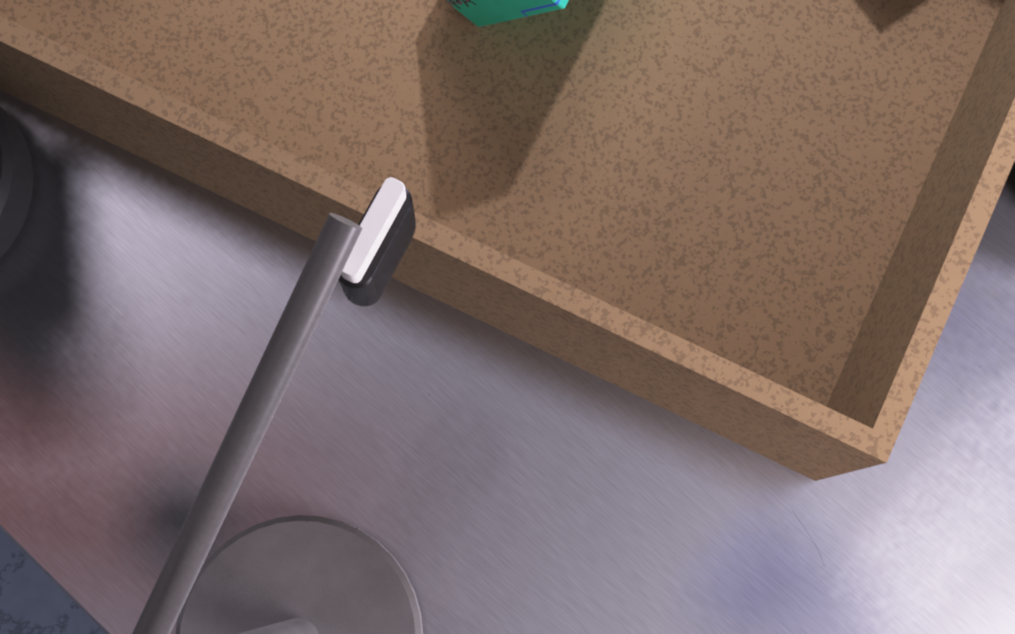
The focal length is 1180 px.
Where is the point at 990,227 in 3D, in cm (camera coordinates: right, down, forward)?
(26.5, -4.9, 65.1)

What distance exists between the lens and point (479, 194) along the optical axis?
0.652m

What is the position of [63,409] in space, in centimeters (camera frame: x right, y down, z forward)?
(-23.7, 4.9, 63.1)

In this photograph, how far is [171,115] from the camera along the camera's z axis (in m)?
0.537

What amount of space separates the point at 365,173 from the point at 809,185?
245 mm

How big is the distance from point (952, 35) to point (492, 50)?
26.1 centimetres

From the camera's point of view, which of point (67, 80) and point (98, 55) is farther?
point (98, 55)

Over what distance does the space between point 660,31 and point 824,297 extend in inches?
6.94

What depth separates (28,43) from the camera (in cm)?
54.5

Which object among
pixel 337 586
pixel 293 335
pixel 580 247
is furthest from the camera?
pixel 580 247

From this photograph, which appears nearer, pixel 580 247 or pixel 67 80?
pixel 67 80

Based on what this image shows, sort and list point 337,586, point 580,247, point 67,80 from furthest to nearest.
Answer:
point 580,247 > point 337,586 > point 67,80

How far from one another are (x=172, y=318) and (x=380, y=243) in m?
0.356

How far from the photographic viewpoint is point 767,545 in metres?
0.617

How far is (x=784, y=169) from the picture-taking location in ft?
2.148

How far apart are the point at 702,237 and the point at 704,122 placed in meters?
0.066

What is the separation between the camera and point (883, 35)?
0.671 metres

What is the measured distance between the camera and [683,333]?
636mm

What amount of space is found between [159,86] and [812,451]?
404 millimetres

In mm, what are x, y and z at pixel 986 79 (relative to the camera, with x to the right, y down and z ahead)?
(251, -124, 620)

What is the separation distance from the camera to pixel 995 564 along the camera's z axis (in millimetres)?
614

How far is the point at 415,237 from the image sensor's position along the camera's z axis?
1.725ft

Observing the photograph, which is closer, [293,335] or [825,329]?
[293,335]
